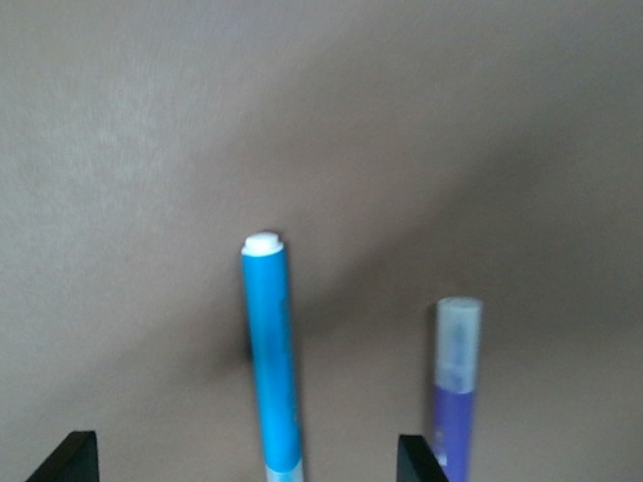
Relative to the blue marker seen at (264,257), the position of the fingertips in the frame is lower.
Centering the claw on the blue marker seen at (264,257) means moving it 0.003 meters to the right and 0.058 meters up.
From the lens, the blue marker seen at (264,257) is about 0.187 meters away.
